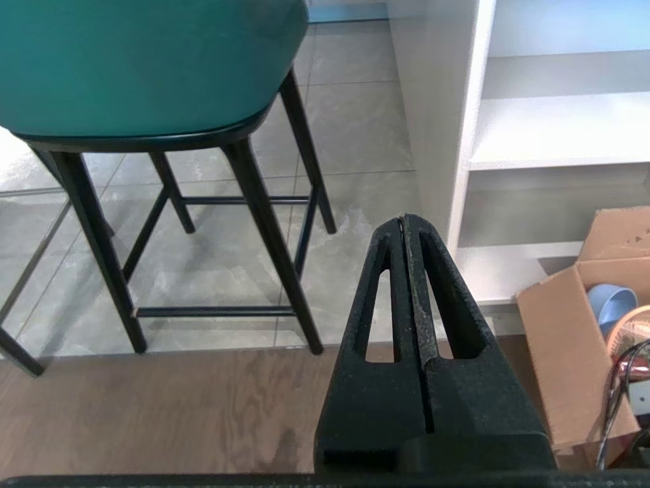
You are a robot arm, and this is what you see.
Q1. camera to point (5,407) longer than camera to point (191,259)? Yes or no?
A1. No.

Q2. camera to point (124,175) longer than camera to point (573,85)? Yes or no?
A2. Yes.

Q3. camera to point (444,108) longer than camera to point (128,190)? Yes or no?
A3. No.

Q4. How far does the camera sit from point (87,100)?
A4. It's 54 cm away.

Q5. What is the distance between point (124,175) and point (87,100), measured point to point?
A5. roughly 105 cm

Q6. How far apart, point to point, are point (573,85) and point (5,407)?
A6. Just about 129 cm.

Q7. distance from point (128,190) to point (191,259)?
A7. Around 42 cm, point to point.

